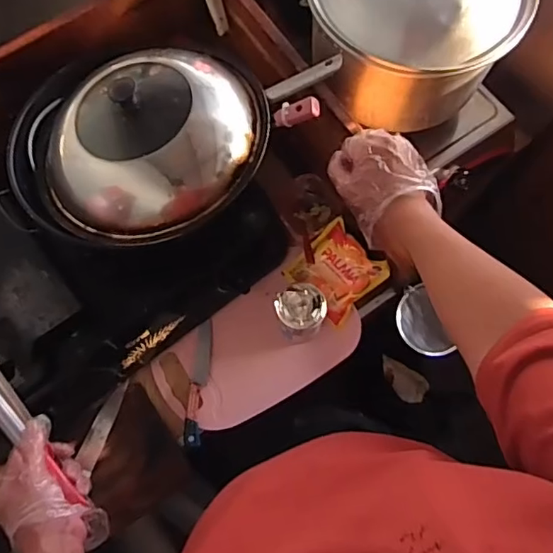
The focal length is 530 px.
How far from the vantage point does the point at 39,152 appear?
76.7 cm

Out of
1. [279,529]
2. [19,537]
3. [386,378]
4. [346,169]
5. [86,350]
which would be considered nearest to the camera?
[279,529]

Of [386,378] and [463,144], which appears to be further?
[386,378]

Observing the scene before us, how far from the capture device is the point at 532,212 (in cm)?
121.6

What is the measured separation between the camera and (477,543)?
0.29m

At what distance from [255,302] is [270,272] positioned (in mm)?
58

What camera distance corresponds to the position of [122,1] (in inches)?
31.20

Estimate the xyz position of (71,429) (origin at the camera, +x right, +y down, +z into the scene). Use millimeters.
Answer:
(-314, 235, 819)

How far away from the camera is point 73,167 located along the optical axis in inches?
28.25

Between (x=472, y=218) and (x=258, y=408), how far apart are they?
77.3 cm

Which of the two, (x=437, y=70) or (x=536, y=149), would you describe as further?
(x=536, y=149)

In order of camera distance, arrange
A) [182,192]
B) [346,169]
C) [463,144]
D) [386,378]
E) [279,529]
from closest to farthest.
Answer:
[279,529] → [346,169] → [182,192] → [463,144] → [386,378]

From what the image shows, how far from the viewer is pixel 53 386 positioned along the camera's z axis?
80.0cm

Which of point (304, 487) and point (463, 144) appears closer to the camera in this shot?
point (304, 487)

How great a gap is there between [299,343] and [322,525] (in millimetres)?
503

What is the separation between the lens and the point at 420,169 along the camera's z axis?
25.69 inches

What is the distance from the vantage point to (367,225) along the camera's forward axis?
2.147 ft

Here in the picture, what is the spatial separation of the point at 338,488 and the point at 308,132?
2.245 ft

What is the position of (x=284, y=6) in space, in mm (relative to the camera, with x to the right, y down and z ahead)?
(13, -452, 897)

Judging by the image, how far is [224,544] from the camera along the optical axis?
0.42m

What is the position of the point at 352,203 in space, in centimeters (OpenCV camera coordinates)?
(9.6, -9.1, 66.6)

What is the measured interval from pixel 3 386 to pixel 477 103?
0.85 m

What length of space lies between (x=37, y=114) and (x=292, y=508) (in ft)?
2.11
